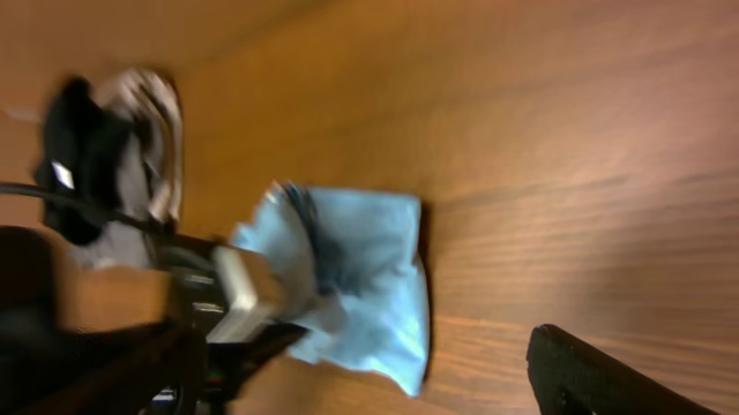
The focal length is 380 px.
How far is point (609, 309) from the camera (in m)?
0.29
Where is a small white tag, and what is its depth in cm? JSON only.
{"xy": [62, 173], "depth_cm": 50.7}
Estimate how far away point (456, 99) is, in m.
0.36
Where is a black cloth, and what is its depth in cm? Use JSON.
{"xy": [86, 134], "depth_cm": 51.5}
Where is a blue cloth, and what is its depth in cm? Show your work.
Position in the image: (335, 236)
Edges: (325, 359), (339, 190)
Apparent size = √((339 − 325)² + (359 − 190)²) = 170 px
True size ≈ 18.9 cm
Depth = focal length × true size ÷ apparent size = 380 × 18.9 ÷ 170 = 42.2 cm
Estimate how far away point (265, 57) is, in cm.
51.4
